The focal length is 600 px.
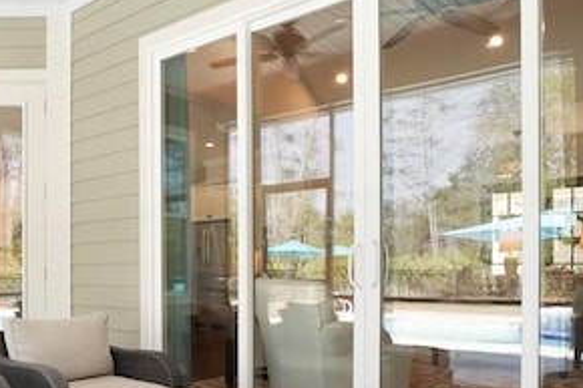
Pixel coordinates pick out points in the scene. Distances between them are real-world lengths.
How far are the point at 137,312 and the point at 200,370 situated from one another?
2.00 feet

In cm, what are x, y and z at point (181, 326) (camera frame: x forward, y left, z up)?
(393, 74, -89)

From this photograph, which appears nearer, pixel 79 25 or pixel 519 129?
pixel 519 129

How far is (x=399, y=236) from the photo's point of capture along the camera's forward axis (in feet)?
10.6

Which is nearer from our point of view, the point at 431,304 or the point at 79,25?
the point at 431,304

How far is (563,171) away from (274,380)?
5.92 feet

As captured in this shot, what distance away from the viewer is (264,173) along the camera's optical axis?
145 inches

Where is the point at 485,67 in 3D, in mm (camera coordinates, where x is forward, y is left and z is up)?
(3517, -961, 629)

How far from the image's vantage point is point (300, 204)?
3566 millimetres

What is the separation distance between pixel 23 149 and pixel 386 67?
2.90 meters

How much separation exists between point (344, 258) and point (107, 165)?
2.01m

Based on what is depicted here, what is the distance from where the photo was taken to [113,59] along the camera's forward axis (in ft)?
14.4

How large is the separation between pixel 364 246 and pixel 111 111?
2.26 meters

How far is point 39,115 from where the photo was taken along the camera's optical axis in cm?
462

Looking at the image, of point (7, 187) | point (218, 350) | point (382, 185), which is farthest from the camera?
point (7, 187)

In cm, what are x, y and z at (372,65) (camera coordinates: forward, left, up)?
(319, -36, 61)

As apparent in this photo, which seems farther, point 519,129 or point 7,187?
point 7,187

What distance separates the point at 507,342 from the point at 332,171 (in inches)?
48.9

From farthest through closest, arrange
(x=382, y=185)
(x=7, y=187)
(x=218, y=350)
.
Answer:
(x=7, y=187), (x=218, y=350), (x=382, y=185)

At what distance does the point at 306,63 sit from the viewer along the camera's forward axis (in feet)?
12.2

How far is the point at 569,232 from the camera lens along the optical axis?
281 centimetres

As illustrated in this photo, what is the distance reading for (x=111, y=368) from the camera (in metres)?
3.32

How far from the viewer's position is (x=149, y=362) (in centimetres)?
325
